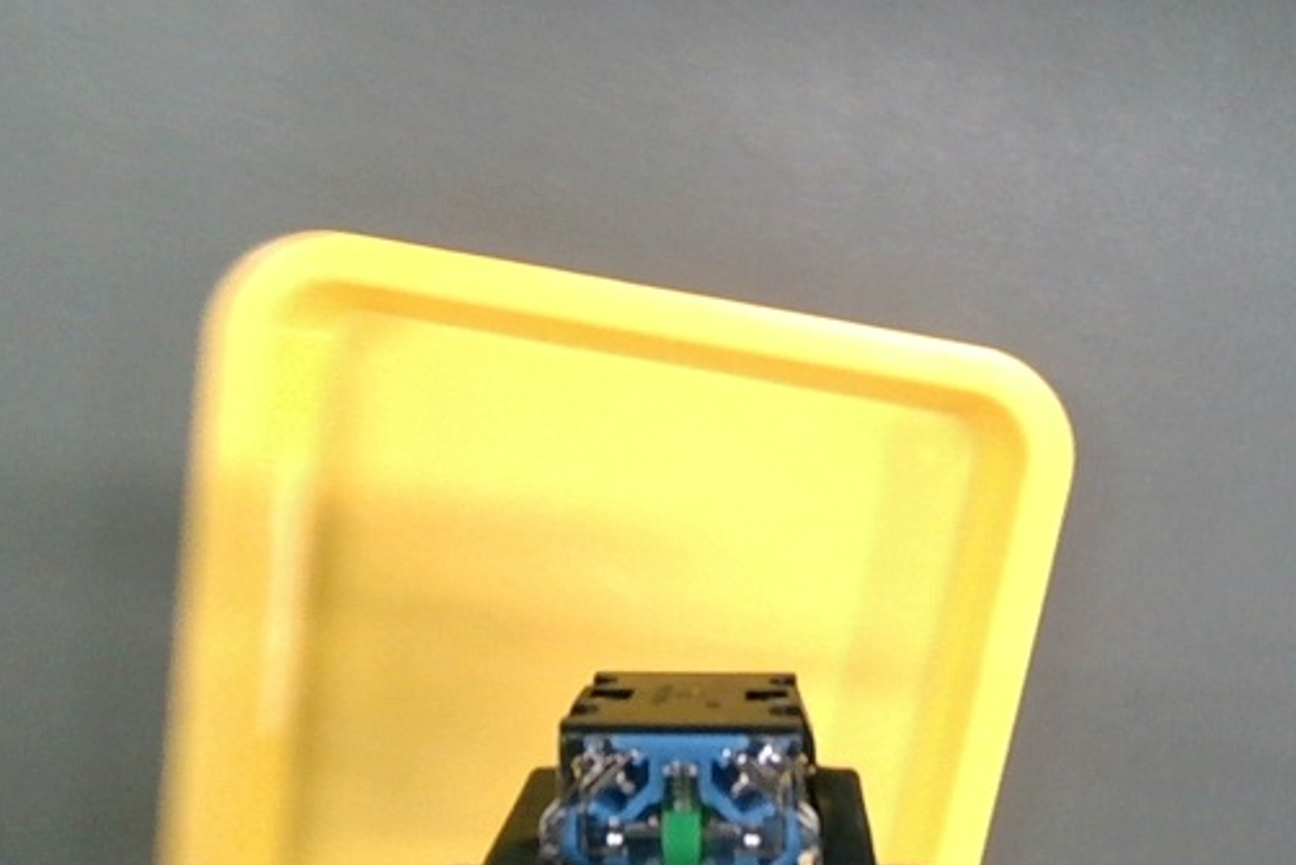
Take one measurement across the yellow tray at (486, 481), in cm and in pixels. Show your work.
Actual size ≈ 26.8 cm
Edge pixels: (181, 583), (1030, 654)
Apparent size = sqrt((1030 - 181)^2 + (654 - 583)^2) = 852 px
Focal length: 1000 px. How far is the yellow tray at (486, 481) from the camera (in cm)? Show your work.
Distance = focal length * actual size / apparent size = 1000 * 26.8 / 852 = 31.5 cm
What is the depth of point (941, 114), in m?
0.318
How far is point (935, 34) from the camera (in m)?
0.314
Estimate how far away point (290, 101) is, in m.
0.311
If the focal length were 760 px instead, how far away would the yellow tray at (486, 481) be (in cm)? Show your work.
Distance = focal length * actual size / apparent size = 760 * 26.8 / 852 = 23.9 cm
